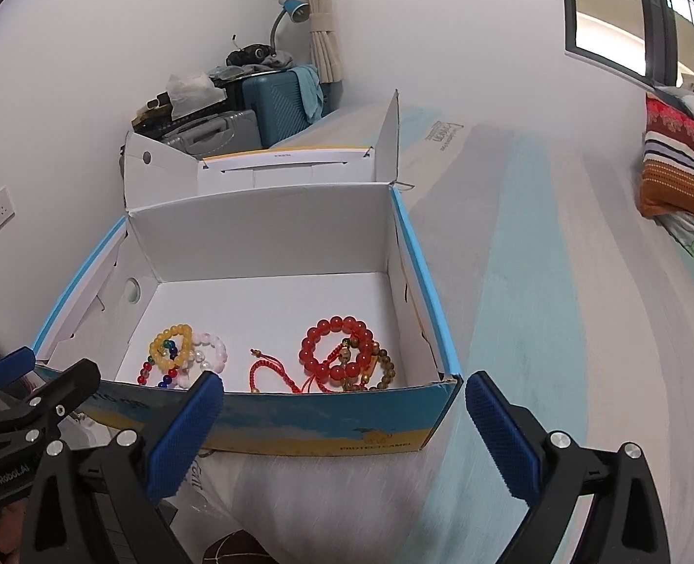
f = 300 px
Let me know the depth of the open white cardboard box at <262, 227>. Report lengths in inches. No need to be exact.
13 in.
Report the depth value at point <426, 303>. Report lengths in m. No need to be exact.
0.18 m.
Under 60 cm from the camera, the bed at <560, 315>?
Yes.
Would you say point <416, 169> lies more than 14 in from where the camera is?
Yes.
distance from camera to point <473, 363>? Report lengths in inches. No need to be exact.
11 in.
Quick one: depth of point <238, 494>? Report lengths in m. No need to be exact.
0.19 m.
